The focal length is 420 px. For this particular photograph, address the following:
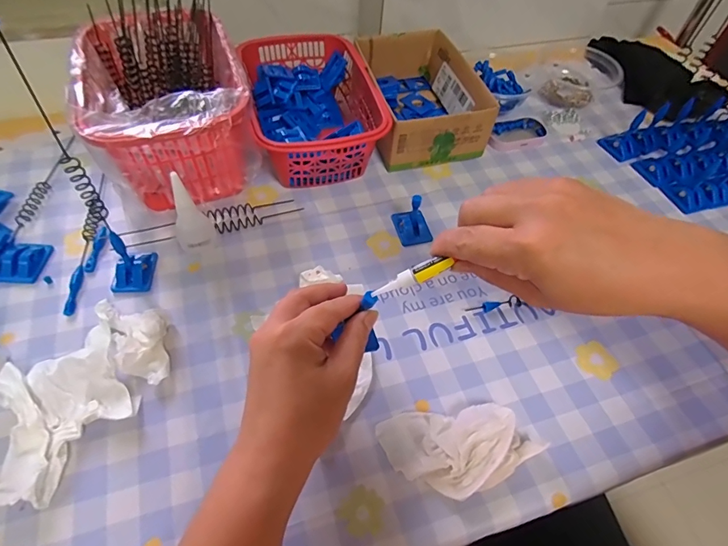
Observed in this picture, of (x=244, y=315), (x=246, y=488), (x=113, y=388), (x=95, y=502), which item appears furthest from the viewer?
(x=244, y=315)

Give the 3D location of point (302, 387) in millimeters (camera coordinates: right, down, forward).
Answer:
(-36, 67, 245)

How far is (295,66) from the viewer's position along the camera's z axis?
0.547 m

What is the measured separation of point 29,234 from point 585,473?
55.1 centimetres

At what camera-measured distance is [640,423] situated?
351 mm

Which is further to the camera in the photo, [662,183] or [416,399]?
[662,183]

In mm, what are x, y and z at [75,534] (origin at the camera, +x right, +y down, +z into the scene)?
(-196, 177, 279)

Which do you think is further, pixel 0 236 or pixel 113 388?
pixel 0 236

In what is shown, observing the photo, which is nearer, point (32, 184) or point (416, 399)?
point (416, 399)

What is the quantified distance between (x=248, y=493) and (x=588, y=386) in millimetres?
291

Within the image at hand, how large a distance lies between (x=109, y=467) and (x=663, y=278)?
1.233 ft

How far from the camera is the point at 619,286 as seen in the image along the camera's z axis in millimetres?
215

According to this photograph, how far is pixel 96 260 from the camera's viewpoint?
40.0 cm

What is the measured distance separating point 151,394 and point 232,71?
31.0 centimetres

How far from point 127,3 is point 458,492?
58.5 cm

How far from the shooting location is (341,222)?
456 millimetres

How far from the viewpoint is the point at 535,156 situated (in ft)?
1.765

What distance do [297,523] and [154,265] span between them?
0.872 feet

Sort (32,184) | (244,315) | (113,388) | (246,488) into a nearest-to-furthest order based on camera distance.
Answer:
(246,488), (113,388), (244,315), (32,184)

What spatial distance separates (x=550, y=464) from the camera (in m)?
0.327

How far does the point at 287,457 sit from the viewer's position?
0.238 metres

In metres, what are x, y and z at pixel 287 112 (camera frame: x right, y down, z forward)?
(-0.095, -0.196, 0.512)

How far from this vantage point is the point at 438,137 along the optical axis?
1.563 ft
